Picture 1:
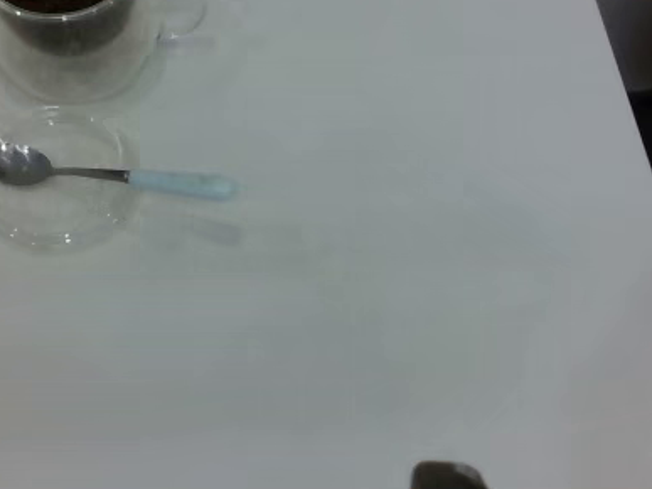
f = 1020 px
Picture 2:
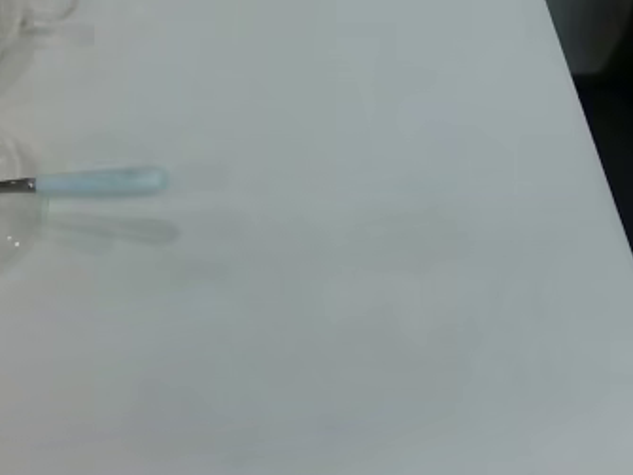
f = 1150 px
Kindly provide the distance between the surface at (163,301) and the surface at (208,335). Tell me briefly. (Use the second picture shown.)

0.026 meters

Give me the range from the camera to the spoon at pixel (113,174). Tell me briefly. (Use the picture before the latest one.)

0.551 meters.

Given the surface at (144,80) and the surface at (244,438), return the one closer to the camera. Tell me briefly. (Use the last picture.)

The surface at (244,438) is closer.

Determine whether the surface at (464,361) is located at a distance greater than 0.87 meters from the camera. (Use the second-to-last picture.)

No

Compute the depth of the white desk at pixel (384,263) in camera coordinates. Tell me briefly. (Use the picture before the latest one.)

Roughly 0.539 meters from the viewpoint.

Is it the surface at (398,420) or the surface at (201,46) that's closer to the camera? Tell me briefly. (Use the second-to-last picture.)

The surface at (398,420), it seems.

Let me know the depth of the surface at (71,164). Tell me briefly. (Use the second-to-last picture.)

Depth: 0.554 meters.

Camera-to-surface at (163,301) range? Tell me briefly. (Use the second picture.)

Maybe 0.517 meters.

